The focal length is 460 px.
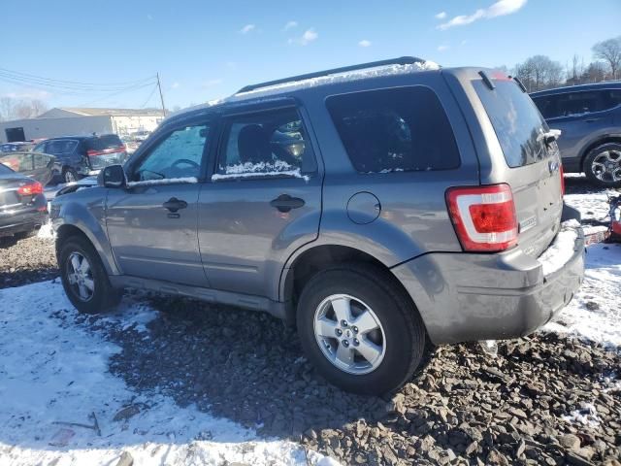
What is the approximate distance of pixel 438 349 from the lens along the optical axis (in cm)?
335

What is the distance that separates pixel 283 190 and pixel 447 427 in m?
1.70

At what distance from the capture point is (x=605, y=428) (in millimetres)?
2498

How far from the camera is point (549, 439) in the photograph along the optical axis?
2432 mm

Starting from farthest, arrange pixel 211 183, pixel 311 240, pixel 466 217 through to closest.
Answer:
pixel 211 183 → pixel 311 240 → pixel 466 217

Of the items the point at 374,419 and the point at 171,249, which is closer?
the point at 374,419

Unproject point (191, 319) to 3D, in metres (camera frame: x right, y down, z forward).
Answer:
(-1.10, 0.81, 4.26)

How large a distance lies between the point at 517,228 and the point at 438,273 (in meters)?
0.48

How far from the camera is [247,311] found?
13.9 ft

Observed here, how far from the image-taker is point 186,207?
137 inches

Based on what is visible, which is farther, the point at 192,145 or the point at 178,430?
the point at 192,145

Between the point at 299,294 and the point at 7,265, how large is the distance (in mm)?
5431

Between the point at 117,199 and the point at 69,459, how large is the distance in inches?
84.8

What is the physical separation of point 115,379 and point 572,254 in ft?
10.7

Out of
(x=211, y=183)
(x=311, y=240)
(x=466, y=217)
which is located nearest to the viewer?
(x=466, y=217)

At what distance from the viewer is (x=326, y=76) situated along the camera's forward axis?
3.29m

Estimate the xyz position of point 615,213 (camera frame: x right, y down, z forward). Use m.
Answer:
(3.76, -0.24, 5.65)

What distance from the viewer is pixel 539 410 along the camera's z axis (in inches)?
106

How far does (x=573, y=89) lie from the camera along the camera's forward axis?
8.56 metres

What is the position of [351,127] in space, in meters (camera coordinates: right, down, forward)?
(0.25, -0.64, 2.79)

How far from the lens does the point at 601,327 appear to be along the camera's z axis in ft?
11.4

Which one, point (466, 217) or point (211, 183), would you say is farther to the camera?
point (211, 183)

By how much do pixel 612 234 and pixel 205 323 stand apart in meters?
4.53
